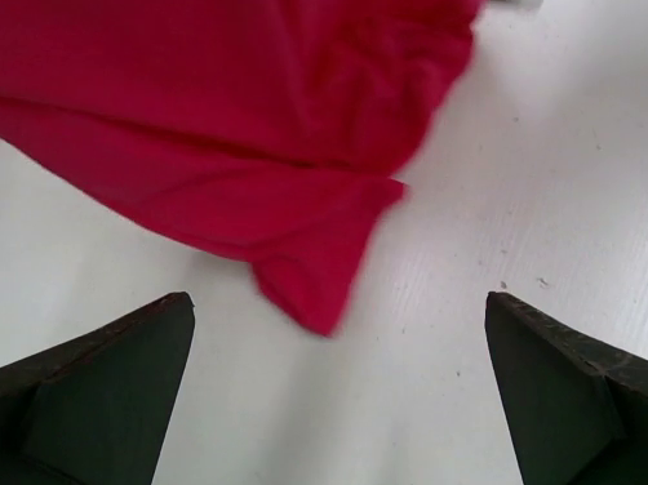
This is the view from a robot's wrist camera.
**quick check: point (x=618, y=275) or point (x=191, y=315) closer to cam? Reply in plain English.**
It's point (x=191, y=315).

**Camera distance of point (x=438, y=110)? Reply in plain English.**
The camera is 39.3 cm from point (x=438, y=110).

**How far does the camera sit from point (x=411, y=276)? Reply in plain English.**
It's roughly 37.2 cm from the lens.

**From this vantage point, how far off is point (x=427, y=448)? Reply in plain English.**
It's roughly 34.0 cm from the lens.

